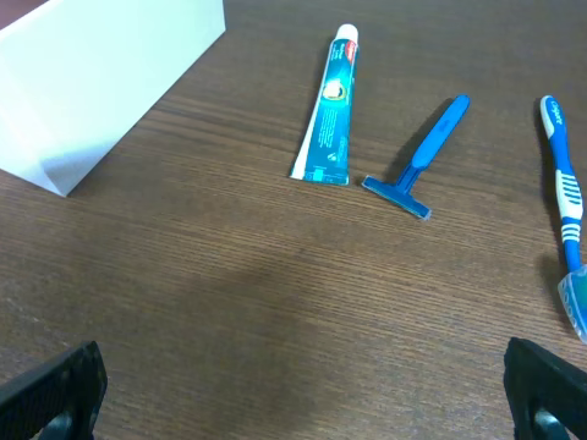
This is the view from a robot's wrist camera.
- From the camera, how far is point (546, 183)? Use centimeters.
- 25.3 cm
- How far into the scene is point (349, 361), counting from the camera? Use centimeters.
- 18.8 cm
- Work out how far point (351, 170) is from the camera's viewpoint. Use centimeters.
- 25.1 cm
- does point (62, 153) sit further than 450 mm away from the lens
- No
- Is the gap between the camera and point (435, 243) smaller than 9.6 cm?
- No
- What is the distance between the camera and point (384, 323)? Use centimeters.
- 19.9 cm
